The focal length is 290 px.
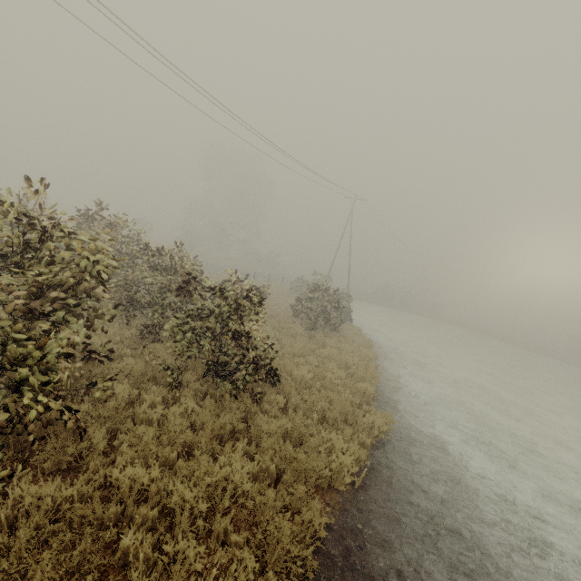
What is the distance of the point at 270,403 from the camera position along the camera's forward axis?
7500 mm

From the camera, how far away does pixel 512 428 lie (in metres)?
11.5

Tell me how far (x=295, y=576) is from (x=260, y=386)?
4.55m

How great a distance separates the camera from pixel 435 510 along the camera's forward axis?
18.9 feet

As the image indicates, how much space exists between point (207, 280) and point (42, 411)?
13.2 feet

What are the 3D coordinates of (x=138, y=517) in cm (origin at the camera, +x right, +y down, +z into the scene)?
(-192, 287, 367)

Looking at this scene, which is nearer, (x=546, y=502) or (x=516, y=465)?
(x=546, y=502)

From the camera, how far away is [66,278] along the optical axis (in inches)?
179

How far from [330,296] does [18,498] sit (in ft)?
46.3

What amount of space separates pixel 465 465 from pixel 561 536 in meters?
2.01

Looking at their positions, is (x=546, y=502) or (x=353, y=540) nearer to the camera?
(x=353, y=540)

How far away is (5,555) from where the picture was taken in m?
2.94

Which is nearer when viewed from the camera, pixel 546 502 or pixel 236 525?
pixel 236 525

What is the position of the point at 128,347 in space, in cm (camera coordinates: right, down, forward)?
(-465, 163, 834)

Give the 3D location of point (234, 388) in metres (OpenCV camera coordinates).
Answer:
(-1.37, 2.39, 7.12)

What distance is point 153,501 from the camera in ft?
13.1

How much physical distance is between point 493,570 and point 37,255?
8770mm

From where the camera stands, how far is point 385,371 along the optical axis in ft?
44.7

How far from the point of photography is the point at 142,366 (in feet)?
22.2

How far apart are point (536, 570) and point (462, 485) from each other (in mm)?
1807

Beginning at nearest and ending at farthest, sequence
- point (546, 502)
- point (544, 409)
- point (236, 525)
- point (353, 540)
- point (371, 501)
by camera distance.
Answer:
point (236, 525)
point (353, 540)
point (371, 501)
point (546, 502)
point (544, 409)

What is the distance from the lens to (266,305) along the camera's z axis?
58.9 ft

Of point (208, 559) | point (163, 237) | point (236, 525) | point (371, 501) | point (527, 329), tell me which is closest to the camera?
point (208, 559)
